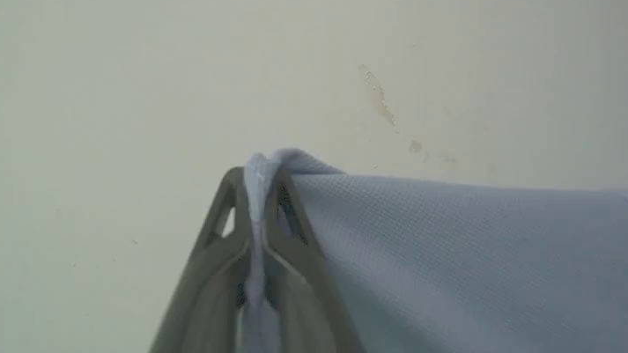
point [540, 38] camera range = 58 centimetres
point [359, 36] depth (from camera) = 52 centimetres
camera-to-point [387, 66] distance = 53 centimetres
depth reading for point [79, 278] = 45 centimetres
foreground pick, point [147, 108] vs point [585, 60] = point [147, 108]
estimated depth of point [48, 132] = 44 centimetres
